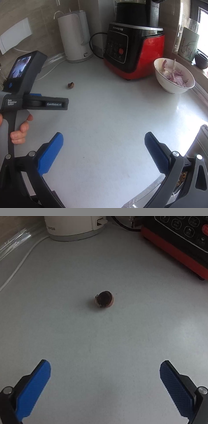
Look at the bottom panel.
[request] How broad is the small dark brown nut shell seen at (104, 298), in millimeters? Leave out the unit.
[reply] 24
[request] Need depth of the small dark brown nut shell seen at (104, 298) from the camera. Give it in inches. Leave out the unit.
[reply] 7
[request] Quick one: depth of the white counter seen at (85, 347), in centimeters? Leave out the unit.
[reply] 16
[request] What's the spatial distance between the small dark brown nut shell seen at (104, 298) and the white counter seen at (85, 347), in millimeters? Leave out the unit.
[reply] 67
